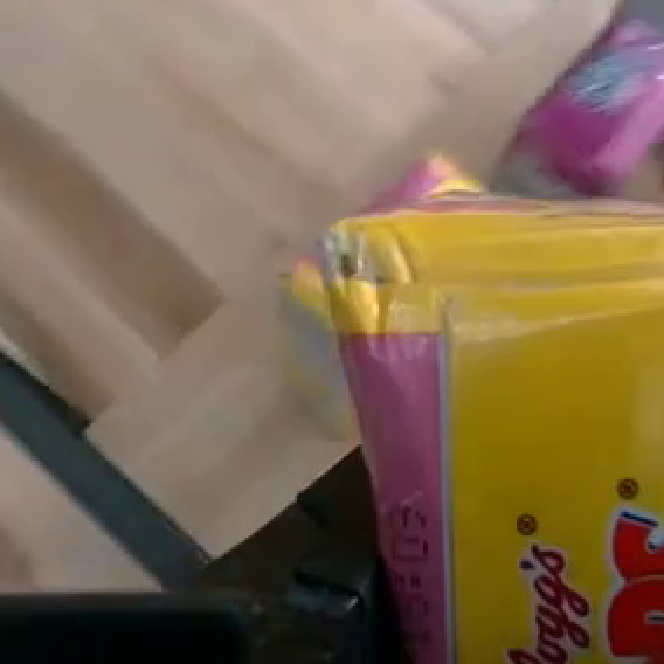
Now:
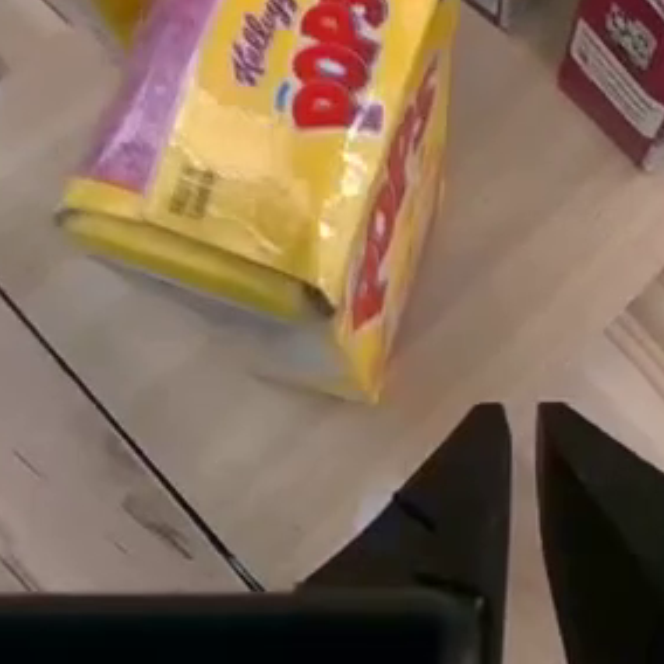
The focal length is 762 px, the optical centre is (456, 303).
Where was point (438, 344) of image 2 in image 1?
hidden
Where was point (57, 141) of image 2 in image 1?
[159, 449]
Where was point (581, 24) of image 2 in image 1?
hidden
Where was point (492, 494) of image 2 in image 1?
on the gripper
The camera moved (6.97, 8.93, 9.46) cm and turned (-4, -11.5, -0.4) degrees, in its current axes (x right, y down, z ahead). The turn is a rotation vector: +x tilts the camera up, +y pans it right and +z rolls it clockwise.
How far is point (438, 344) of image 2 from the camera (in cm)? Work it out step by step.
Same point in image 1: hidden, so can't triangulate
Depth by eye: about 22.5 cm
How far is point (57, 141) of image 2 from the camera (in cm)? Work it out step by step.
Same point in image 1: (159, 449)
Lens distortion: small
With the camera's turn undone = (159, 449) rotated by (4, 11.5, 0.4) degrees = (326, 387)
Shift in x = 326 - 57 = 269 px
Pixels from centre = 326 - 456 = -130 px
Depth = (focal length * move right - pixels from centre * move ahead) / shift = (762 * 6.97 - (-130) * 9.46) / 269 = (5311.14 - (-1229.8)) / 269 = 6540.94 / 269 = 24.3 cm
